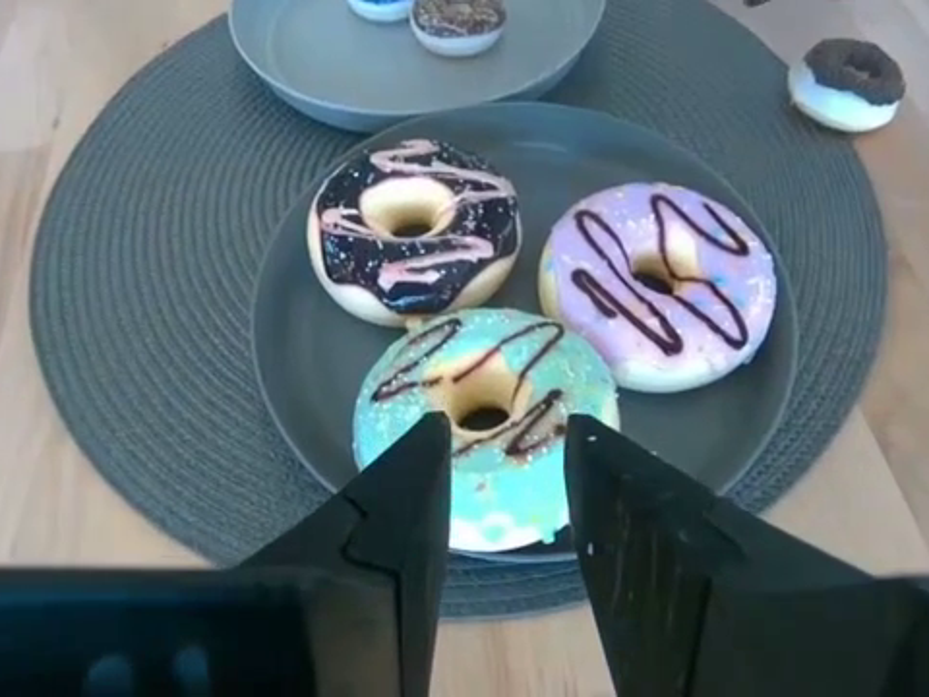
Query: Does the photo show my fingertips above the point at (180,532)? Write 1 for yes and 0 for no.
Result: 1.
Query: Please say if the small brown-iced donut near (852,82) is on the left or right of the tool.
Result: Right.
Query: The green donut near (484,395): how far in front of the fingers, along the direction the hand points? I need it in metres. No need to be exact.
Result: 0.09 m.
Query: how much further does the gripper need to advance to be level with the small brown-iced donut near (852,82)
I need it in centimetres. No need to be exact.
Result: 21 cm.
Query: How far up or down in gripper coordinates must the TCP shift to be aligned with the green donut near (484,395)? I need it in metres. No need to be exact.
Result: Down 0.03 m.
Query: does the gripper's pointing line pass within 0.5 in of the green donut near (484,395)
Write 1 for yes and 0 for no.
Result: 0
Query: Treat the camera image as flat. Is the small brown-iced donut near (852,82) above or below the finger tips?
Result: Above.
